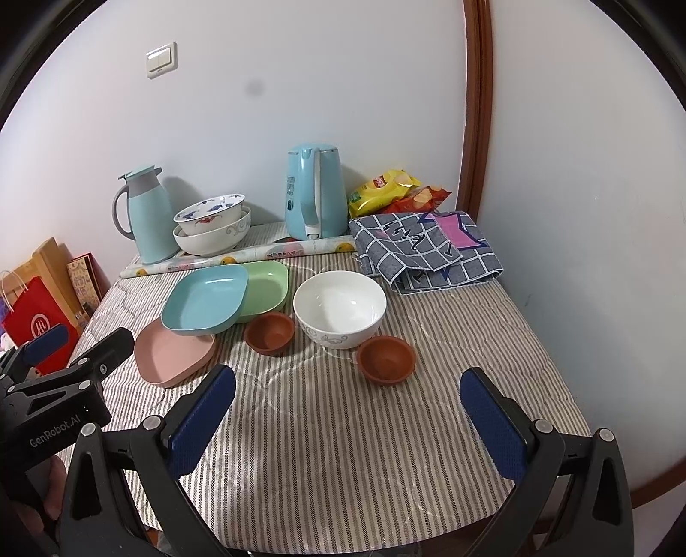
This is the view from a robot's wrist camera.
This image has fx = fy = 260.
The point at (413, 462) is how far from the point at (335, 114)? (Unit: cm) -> Just about 68.9 cm.
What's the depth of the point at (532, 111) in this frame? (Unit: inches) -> Close to 14.0 in.
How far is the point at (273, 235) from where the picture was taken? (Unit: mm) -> 617 mm or so.
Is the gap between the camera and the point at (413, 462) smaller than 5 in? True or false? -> false
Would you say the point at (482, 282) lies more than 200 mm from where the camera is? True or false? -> true
